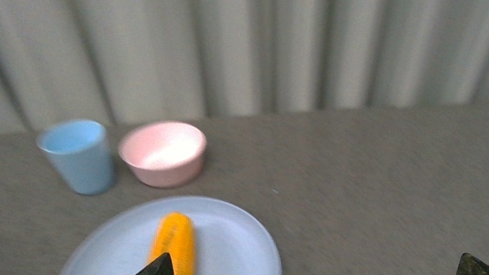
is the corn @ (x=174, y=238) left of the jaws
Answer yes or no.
Yes

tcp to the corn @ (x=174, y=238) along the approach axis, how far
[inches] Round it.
8

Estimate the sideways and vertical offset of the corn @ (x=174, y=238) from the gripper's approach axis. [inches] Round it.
5 left, 7 down

